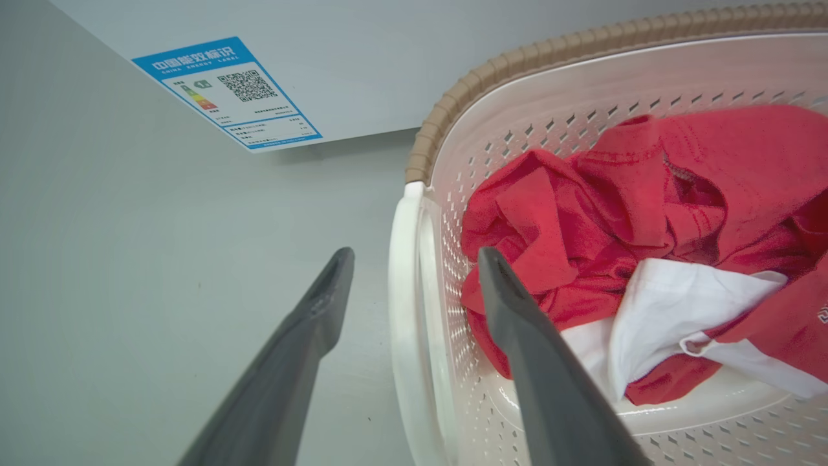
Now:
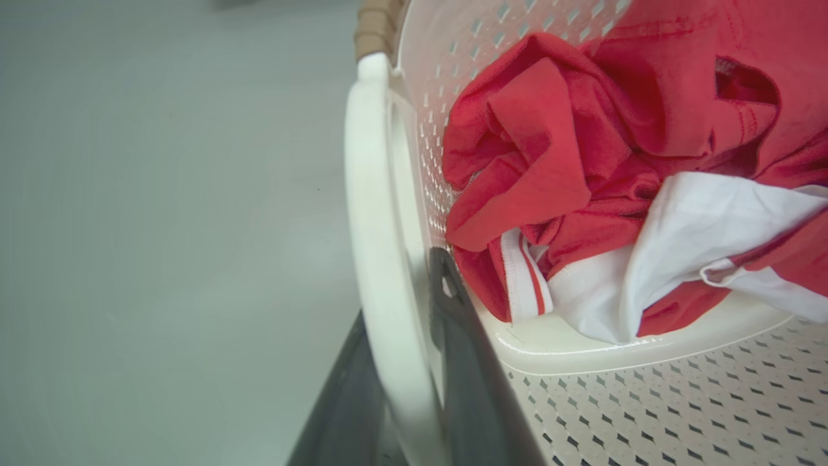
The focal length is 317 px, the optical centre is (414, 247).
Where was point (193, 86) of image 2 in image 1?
[252, 286]
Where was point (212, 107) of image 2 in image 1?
[268, 315]
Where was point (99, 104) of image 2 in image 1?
[149, 289]
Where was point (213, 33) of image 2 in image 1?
[287, 229]
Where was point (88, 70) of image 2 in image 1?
[147, 249]
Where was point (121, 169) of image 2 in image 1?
[152, 372]
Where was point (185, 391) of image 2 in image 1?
out of view
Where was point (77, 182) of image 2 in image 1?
[102, 376]
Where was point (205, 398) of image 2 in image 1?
out of view
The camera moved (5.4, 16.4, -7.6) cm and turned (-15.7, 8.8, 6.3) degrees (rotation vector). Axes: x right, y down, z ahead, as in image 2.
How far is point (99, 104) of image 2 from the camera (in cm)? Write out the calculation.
Match in image 1: (149, 289)
Lens distortion: too large to triangulate
Estimated depth ≈ 35.4 cm
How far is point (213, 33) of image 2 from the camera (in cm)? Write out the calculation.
Match in image 1: (287, 229)
Lens distortion: too large to triangulate
Estimated depth ≈ 35.3 cm
